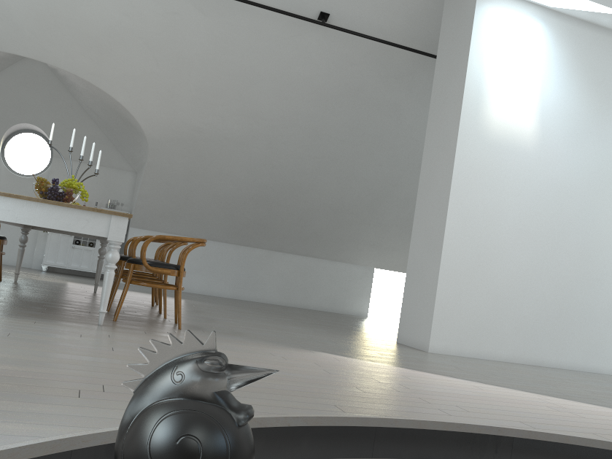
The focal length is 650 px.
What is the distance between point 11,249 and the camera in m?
10.7

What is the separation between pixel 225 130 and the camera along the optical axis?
8.97 meters

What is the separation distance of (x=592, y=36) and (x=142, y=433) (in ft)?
23.7

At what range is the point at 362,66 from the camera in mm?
8256

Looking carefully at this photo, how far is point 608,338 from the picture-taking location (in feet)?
23.4

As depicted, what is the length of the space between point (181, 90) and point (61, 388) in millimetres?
6433

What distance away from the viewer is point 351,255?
451 inches

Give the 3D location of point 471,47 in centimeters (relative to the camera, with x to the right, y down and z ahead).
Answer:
(172, -188, 665)

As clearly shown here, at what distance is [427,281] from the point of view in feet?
21.9

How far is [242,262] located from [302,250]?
106cm

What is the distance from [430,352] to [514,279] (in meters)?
1.24

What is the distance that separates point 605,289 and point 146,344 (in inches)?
210

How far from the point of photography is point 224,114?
8.74 m

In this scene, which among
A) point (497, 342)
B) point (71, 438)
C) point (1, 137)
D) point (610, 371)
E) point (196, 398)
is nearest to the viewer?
point (196, 398)

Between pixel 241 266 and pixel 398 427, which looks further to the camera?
pixel 241 266

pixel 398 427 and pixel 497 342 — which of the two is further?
pixel 497 342

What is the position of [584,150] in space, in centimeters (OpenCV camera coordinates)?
(308, -87, 709)

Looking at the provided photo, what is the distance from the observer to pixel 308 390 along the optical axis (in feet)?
10.6

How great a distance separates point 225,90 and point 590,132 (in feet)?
14.6

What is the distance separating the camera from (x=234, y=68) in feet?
26.7

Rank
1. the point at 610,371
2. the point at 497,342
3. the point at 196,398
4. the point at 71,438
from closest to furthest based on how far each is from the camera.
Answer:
the point at 196,398, the point at 71,438, the point at 497,342, the point at 610,371

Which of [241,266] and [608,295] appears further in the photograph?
[241,266]

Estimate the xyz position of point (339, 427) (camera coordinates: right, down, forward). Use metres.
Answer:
(0.14, 0.82, 2.71)
